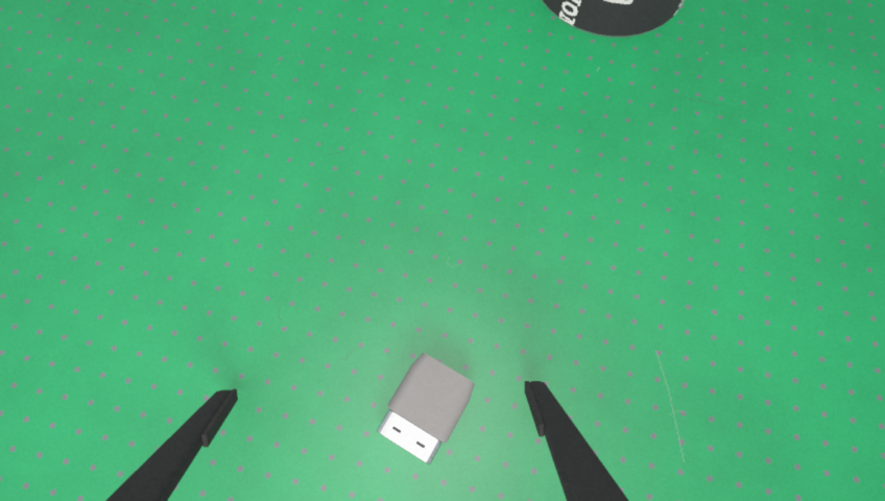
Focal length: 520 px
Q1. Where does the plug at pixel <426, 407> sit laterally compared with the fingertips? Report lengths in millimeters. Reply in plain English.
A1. The left/right displacement of the plug at pixel <426, 407> relative to the tool tip is 16 millimeters to the right.

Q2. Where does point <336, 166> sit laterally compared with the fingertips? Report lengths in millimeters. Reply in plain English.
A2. The left/right displacement of point <336, 166> relative to the tool tip is 22 millimeters to the left.

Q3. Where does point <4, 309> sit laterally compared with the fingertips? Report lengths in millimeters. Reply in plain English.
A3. The left/right displacement of point <4, 309> relative to the tool tip is 144 millimeters to the left.

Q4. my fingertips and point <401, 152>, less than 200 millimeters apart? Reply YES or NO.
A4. YES

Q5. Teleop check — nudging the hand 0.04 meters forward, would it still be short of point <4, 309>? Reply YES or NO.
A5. NO

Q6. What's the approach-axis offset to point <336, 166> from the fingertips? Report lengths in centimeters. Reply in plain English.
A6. The forward distance from the fingertips along the gripper's axis to point <336, 166> is 5.8 centimeters.

